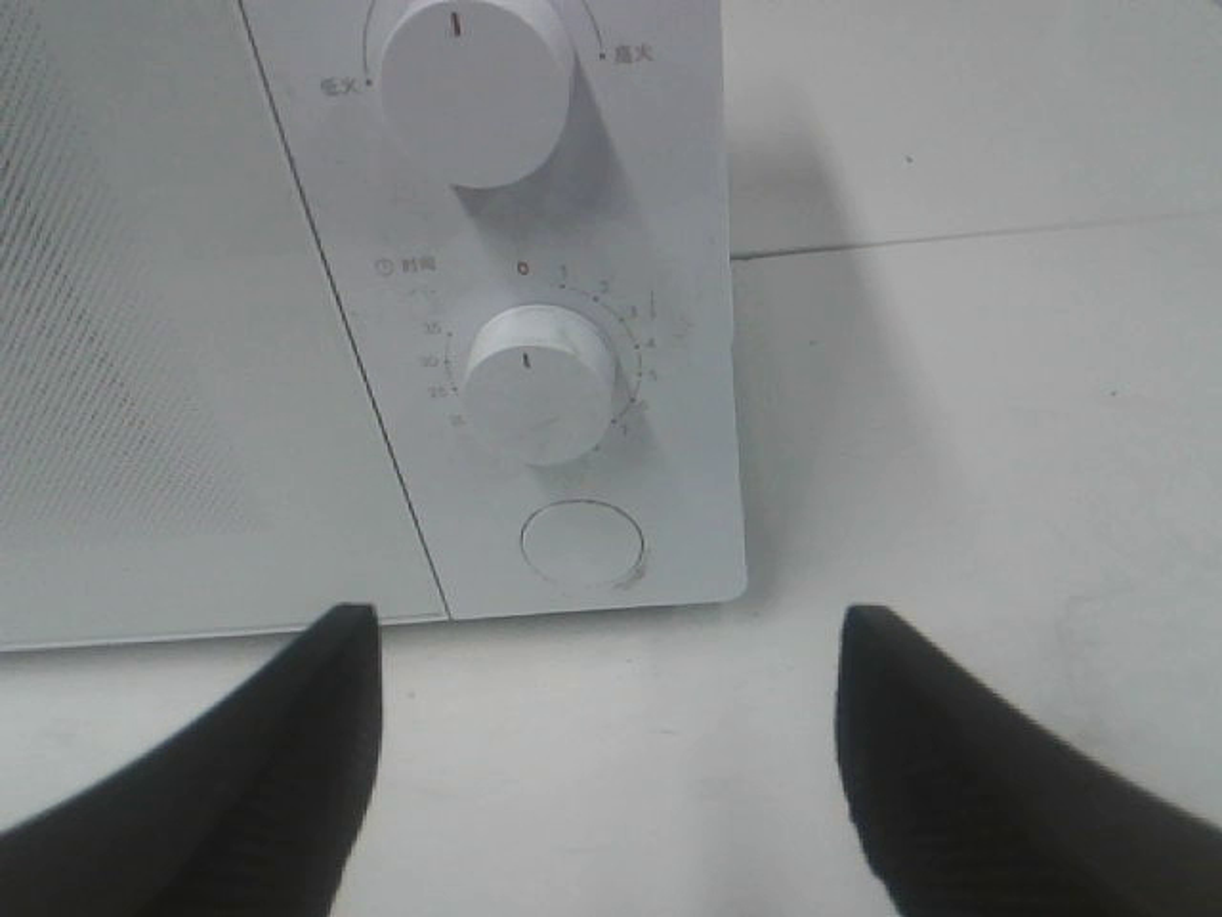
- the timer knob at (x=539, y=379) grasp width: 3.5 cm
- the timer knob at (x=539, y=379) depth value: 22.0 cm
